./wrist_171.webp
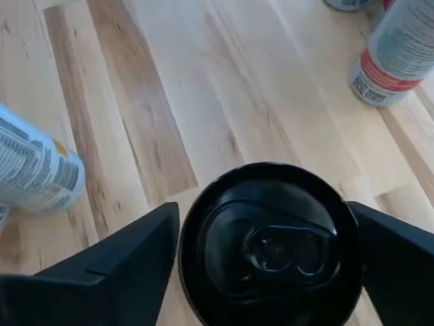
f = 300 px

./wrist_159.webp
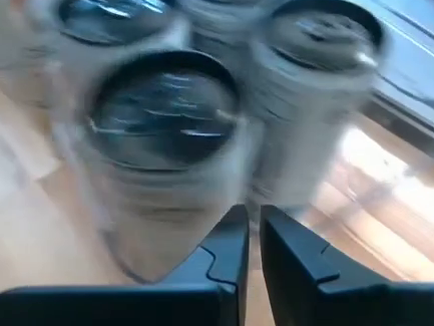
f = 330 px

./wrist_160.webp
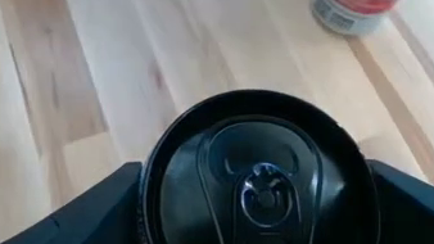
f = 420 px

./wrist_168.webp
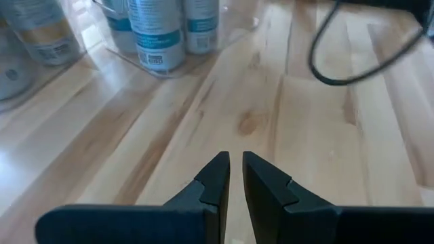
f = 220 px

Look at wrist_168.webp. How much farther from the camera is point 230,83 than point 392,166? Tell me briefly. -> Point 230,83 sits deeper in the scene than point 392,166, by 7.0cm.
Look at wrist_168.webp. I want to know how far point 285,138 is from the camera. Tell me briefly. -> The camera is separated from point 285,138 by 21.6cm.
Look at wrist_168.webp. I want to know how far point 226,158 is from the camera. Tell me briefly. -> The camera depth at point 226,158 is 9.5cm.
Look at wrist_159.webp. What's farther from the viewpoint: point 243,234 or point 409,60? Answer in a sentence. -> Between point 243,234 and point 409,60, the one lying at greater depth is point 409,60.
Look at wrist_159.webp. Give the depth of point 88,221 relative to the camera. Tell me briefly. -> From the lens, point 88,221 is about 25.7cm away.
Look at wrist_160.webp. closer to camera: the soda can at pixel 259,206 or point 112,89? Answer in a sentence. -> Of the two, the soda can at pixel 259,206 and point 112,89, the one nearest the camera is the soda can at pixel 259,206.
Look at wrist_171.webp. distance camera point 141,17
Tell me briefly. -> Point 141,17 has a depth from the camera of 30.4cm.
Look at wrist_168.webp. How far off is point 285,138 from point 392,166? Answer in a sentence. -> The actual distance between point 392,166 and point 285,138 is close to 9.7cm.
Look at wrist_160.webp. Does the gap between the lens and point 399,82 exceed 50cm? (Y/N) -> N
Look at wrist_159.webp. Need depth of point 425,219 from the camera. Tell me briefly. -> The photo places point 425,219 at a depth of 26.5cm.
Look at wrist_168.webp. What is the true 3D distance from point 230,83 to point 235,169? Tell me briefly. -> Point 235,169 lies at a distance from point 230,83 of about 11.8cm.
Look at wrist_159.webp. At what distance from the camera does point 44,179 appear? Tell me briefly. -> The camera's distance to point 44,179 comes out to 27.7cm.
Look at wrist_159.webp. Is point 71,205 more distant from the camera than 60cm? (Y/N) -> N
